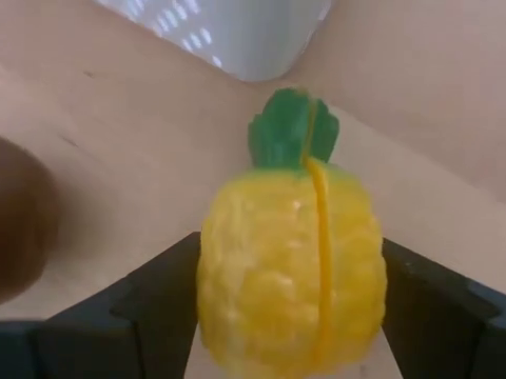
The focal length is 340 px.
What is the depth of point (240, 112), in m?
0.126
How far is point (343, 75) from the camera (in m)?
0.126
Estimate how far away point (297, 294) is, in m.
0.075
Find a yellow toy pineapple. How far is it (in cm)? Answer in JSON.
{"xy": [292, 275], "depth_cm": 7.5}
